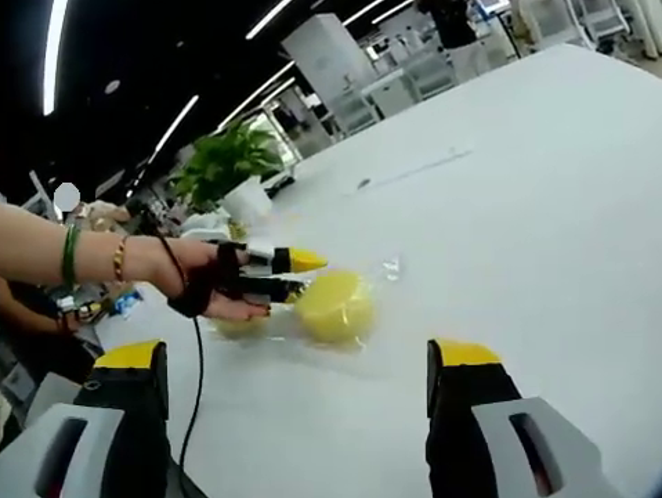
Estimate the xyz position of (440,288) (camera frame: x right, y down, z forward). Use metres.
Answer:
(0.107, 0.040, 0.270)

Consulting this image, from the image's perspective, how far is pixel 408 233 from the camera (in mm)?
380

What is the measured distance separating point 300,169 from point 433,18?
2.04 metres

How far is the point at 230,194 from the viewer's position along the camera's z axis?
0.85m

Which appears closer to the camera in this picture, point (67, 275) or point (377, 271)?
point (67, 275)

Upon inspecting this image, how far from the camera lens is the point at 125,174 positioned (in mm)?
4645

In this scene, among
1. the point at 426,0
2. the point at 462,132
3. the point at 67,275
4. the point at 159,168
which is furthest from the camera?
the point at 159,168

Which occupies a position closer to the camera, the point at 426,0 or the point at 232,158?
the point at 232,158

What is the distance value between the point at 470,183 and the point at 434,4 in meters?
2.48

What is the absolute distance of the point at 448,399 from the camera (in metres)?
0.08

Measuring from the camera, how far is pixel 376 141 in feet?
2.86

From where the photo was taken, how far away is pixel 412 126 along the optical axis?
0.77m

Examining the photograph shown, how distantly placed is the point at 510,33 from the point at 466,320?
3.67 meters

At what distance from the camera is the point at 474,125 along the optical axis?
515mm

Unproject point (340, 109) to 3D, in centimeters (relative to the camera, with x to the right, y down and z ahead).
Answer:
(16.3, -184.0, 358.2)

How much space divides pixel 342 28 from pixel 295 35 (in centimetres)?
98.0

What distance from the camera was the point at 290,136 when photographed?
5.24 meters

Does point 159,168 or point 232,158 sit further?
point 159,168

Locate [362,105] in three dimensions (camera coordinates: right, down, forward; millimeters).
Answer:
(427, -1735, 3262)

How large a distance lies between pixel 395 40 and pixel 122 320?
19.497ft

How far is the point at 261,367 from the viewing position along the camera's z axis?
32.1cm

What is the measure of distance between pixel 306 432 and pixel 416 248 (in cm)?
23.6

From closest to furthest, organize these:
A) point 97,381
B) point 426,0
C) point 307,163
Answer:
point 97,381 < point 307,163 < point 426,0
